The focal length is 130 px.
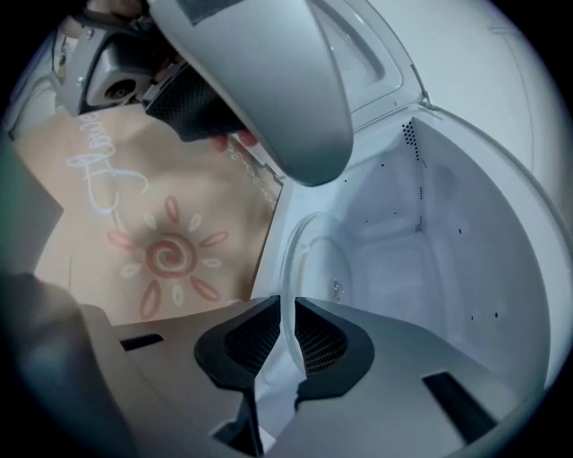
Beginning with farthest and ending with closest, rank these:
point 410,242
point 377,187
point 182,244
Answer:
point 410,242, point 377,187, point 182,244

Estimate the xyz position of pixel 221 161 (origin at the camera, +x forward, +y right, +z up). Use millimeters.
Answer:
(157, -89, 91)

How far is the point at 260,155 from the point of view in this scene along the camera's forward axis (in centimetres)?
18.8

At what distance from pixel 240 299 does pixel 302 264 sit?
0.080 m

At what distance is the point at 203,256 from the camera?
0.121 m

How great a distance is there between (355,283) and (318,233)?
0.163 meters

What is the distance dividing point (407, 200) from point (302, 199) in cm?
19.9

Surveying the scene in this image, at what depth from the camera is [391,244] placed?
27.7 centimetres

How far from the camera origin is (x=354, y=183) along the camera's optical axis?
211mm

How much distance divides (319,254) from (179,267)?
0.171 m

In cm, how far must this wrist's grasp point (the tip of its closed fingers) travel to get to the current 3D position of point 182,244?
10.1

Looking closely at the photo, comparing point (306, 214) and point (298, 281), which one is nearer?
point (298, 281)

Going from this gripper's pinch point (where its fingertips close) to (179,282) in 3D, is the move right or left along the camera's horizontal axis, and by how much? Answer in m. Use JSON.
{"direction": "left", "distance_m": 0.091}

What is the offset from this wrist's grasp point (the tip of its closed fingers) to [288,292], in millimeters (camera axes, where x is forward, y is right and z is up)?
(28, 7, -13)

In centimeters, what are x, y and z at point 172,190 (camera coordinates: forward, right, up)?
(10.7, -11.6, 4.0)

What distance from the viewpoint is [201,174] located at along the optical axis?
0.442 feet

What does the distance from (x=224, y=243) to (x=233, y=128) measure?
0.370 feet

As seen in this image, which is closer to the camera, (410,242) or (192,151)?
(192,151)

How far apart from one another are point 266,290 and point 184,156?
173mm

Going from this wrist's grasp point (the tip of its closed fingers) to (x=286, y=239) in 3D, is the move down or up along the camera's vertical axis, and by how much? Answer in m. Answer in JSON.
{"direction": "up", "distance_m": 0.043}

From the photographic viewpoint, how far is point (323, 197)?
0.227 metres

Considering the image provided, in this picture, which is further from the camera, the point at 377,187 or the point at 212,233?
the point at 377,187

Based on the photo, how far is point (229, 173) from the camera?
0.539ft

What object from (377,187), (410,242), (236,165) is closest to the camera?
(236,165)

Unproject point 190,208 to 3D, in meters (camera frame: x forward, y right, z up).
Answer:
(0.120, -0.101, 0.022)

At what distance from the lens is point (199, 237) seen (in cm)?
12.2

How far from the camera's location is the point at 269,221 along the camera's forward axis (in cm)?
19.6
